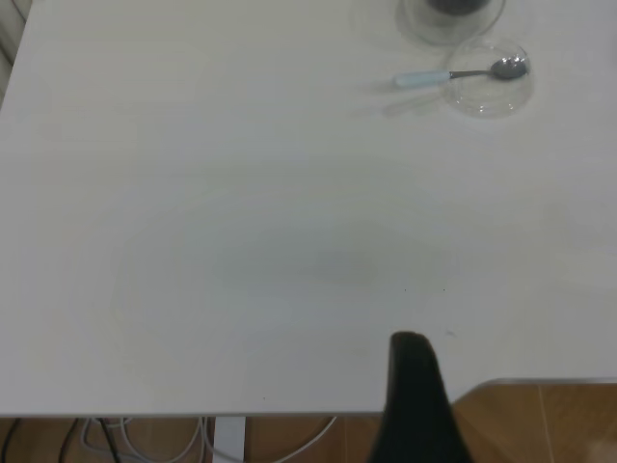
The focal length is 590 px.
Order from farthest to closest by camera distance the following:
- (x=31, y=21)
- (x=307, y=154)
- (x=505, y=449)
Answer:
(x=505, y=449)
(x=31, y=21)
(x=307, y=154)

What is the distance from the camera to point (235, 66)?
0.586 m

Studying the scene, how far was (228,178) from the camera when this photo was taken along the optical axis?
1.736 ft

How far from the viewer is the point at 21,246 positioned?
502mm

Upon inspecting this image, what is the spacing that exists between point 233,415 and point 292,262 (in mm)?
129

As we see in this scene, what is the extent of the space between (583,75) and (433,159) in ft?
0.578

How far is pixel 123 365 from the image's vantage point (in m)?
0.456

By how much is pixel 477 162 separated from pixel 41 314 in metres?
0.390

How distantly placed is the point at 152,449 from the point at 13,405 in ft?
2.470

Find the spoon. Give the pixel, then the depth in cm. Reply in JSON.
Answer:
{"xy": [454, 74], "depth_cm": 57.5}

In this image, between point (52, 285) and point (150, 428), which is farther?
point (150, 428)

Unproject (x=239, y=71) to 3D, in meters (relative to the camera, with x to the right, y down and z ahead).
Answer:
(-0.074, -0.164, 0.583)

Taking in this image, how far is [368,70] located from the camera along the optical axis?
1.906 feet

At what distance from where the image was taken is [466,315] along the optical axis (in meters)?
0.468

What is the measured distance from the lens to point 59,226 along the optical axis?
1.674 ft

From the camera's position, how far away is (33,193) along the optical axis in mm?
525

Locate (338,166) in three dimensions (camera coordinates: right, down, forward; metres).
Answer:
(0.021, -0.065, 0.533)
